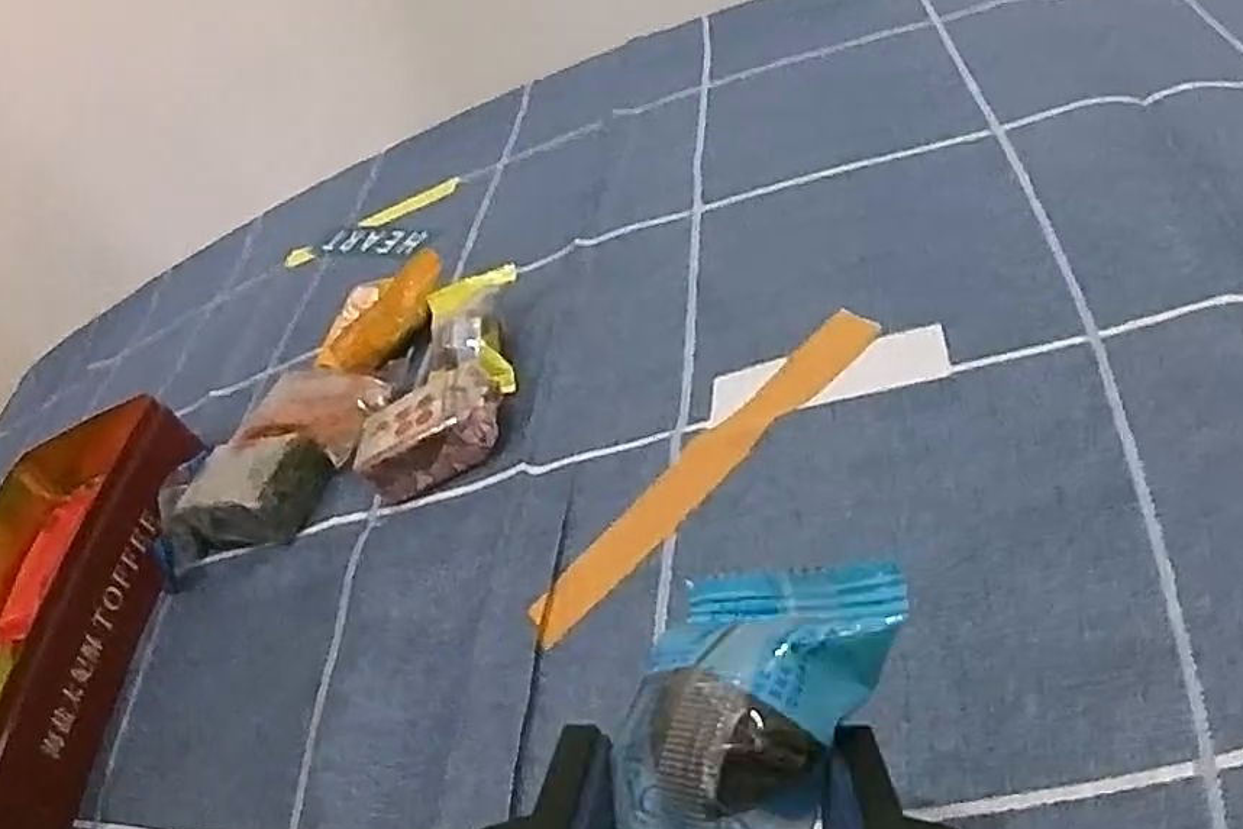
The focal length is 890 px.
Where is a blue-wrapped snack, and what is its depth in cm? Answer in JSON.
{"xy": [741, 705], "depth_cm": 11.1}
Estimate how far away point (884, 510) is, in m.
0.23
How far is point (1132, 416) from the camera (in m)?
0.21
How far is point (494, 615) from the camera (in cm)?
25.7
